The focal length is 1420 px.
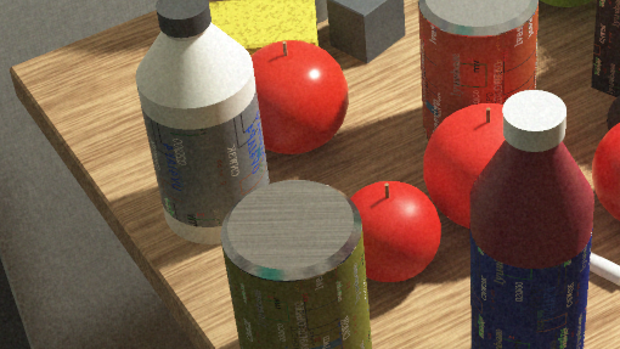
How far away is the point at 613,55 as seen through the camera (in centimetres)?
93.9

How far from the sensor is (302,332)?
744mm

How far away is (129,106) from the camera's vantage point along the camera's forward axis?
0.997 metres

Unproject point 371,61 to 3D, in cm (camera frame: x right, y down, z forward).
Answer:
(4.4, -8.0, 101.2)

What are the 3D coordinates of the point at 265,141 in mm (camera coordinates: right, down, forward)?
(-28, -21, 918)

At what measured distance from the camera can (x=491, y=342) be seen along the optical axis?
2.463ft

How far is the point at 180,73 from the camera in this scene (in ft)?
2.667

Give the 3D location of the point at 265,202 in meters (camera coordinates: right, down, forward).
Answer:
(-0.023, 0.015, 0.755)

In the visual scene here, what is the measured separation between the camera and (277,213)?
29.44 inches

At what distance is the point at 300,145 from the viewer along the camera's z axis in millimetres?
915

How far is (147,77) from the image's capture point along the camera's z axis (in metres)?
0.826

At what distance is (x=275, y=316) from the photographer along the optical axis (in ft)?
2.421

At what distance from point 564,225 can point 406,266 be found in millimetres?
157

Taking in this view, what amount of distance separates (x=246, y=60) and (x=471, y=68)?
14.0cm

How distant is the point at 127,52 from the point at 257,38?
0.110 metres
